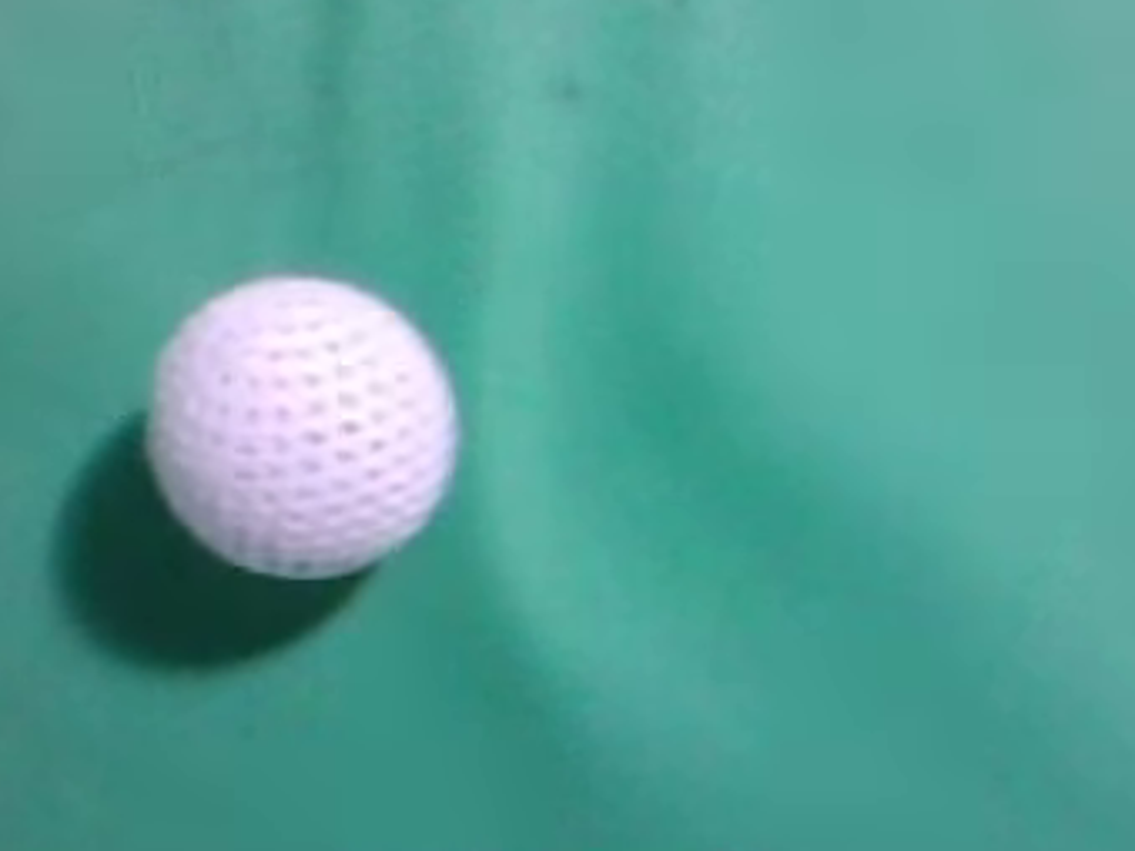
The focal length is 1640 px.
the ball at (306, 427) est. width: 4.0 cm
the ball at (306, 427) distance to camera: 20.3 cm
